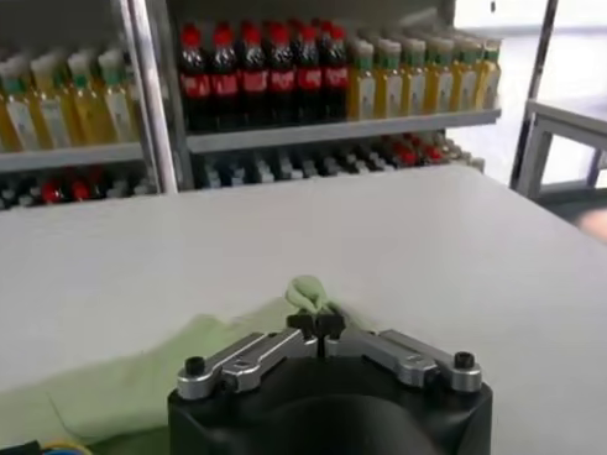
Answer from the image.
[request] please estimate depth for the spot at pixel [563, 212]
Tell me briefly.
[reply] Roughly 215.5 cm from the viewpoint.
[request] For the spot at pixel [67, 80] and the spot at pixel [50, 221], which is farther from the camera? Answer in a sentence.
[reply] The farther one is the spot at pixel [67, 80].
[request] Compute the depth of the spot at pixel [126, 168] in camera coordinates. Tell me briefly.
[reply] 123.4 cm.
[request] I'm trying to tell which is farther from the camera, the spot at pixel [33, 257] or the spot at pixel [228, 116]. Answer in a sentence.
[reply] The spot at pixel [228, 116] is further away.
